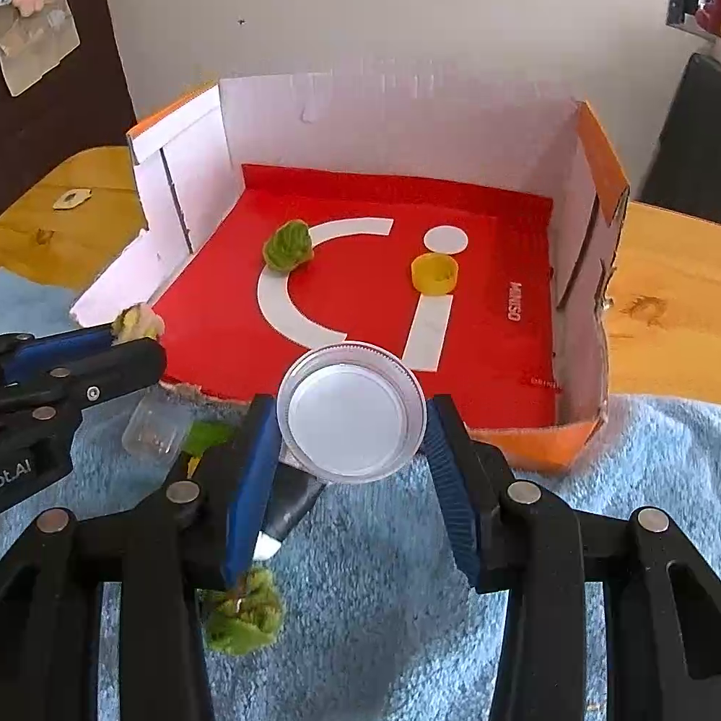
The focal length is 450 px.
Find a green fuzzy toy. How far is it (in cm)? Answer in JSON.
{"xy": [286, 251], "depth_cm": 28.5}
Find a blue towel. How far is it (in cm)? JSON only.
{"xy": [379, 671], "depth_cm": 12.9}
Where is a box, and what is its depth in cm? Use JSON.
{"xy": [503, 133], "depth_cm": 28.3}
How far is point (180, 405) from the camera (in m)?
0.222
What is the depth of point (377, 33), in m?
1.079
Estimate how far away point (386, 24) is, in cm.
105.4
